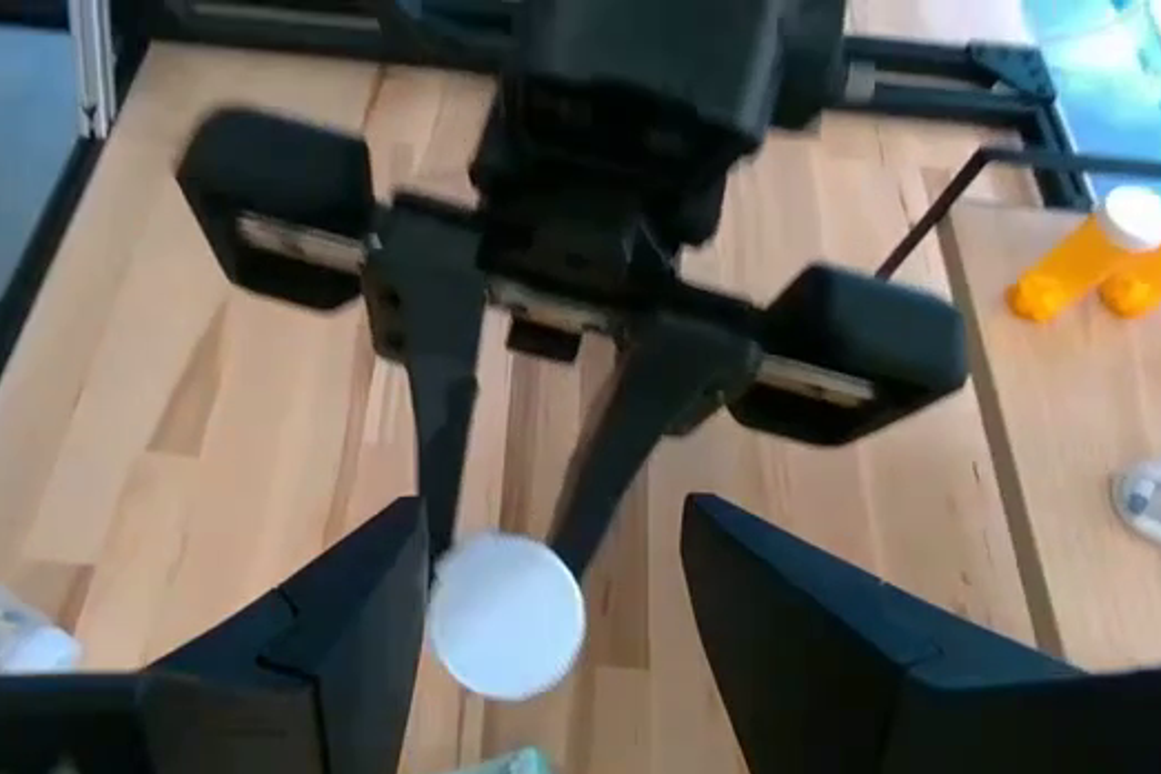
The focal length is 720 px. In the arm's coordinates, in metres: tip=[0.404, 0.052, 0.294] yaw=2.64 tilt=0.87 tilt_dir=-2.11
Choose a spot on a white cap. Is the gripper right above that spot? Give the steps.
White cap: at (507, 617)
Spot straight below the gripper: (554, 558)
Error right in the picture ≈ -0.008 m
Error up in the picture ≈ -0.010 m
Picture right, in the arm's axes = (cos(yaw), sin(yaw)) = (cos(2.64), sin(2.64)) = (-0.877, 0.481)
Picture up, in the arm's axes = (-sin(yaw), cos(yaw)) = (-0.481, -0.877)
Move = error right × picture right + error up × picture up = -0.008 × (-0.877, 0.481) + (-0.010) × (-0.481, -0.877) = (0.012, 0.005) m
Target = tip + move = (0.404, 0.052) + (0.012, 0.005) = (0.416, 0.057) m
Length of the move = √(0.012² + 0.005²) = 0.013 m
Lined up (within 0.02 m)? 0.013 < 0.02, so yes
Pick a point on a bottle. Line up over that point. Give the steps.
Bottle: at (1133, 222)
Spot straight below the gripper: (554, 558)
Error right in the picture ≈ 0.237 m
Error up in the picture ≈ 0.158 m
Picture right, in the arm's axes = (cos(yaw), sin(yaw)) = (cos(2.64), sin(2.64)) = (-0.877, 0.481)
Picture up, in the arm's axes = (-sin(yaw), cos(yaw)) = (-0.481, -0.877)
Move = error right × picture right + error up × picture up = 0.237 × (-0.877, 0.481) + 0.158 × (-0.481, -0.877) = (-0.284, -0.025) m
Target = tip + move = (0.404, 0.052) + (-0.284, -0.025) = (0.120, 0.027) m
Length of the move = √((-0.284)² + (-0.025)²) = 0.285 m
Lined up to begin with (within 0.02 m)? 0.285 ≥ 0.02, so no
